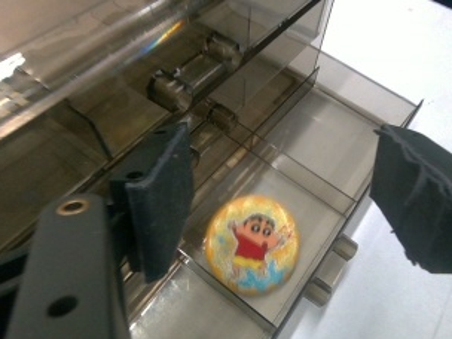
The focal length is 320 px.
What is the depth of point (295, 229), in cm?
16.4
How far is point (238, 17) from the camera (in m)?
0.115
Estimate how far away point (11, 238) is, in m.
0.081
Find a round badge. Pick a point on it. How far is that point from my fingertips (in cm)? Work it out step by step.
Where the fingertips would meet: at (276, 164), depth: about 10.8 cm
Round badge: at (252, 238), depth: about 15.9 cm
Ahead = object depth - fingertip depth = 15.9 - 10.8 = 5.1 cm
Right of the fingertips: about -1.0 cm
Down from the fingertips: about 3.4 cm
Distance = sqrt(ahead^2 + right^2 + down^2) = sqrt(5.1^2 + (-1.0)^2 + 3.4^2) = 6.2 cm
